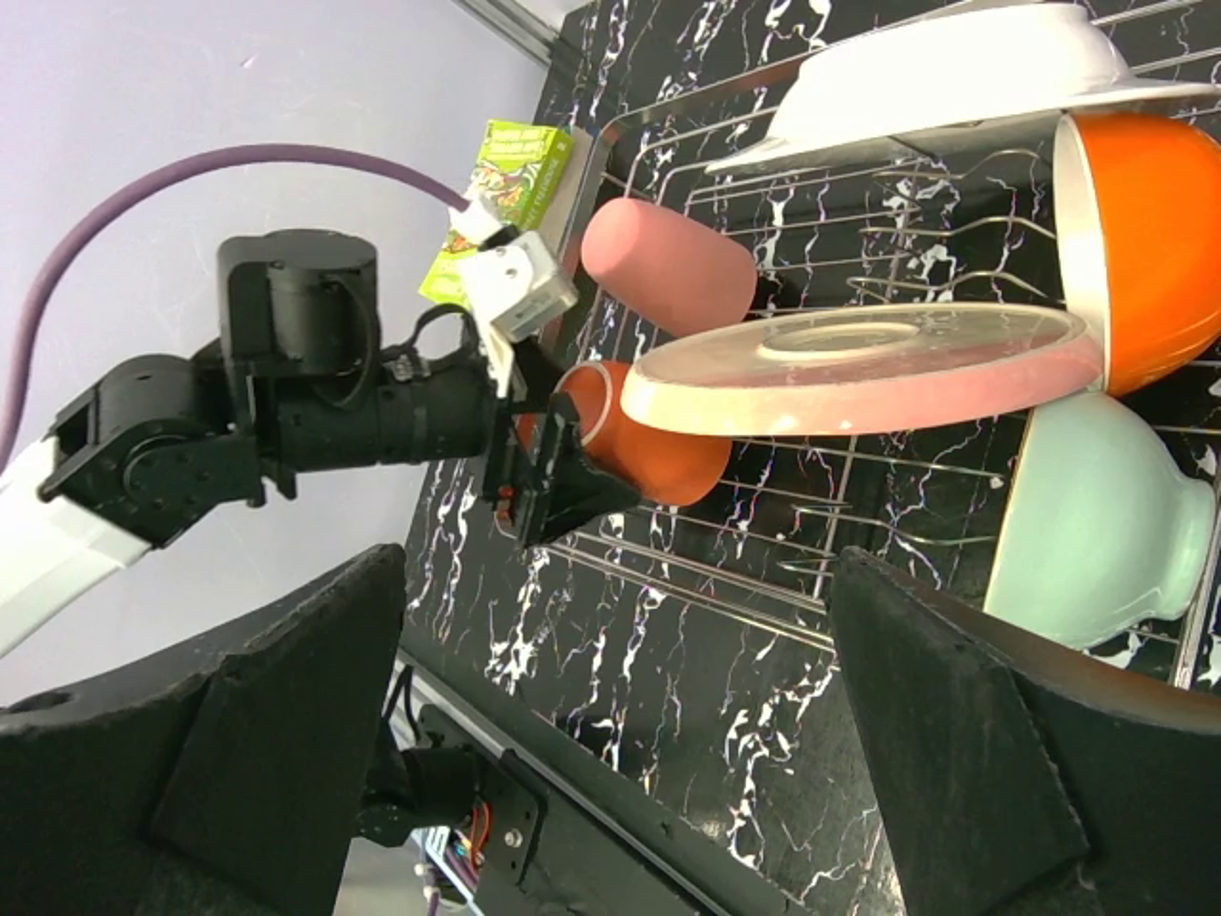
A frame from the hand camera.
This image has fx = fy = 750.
<question>If the orange bowl at pixel (1145, 210) were pushed to the right in the image, would it end up nearer the photo's centre? Format: JSON</question>
<answer>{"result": "no"}</answer>
<question>Suppose the right side of the image were blacked out. Would the part of the orange bowl at pixel (1145, 210) be hidden? Format: JSON</question>
<answer>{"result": "yes"}</answer>
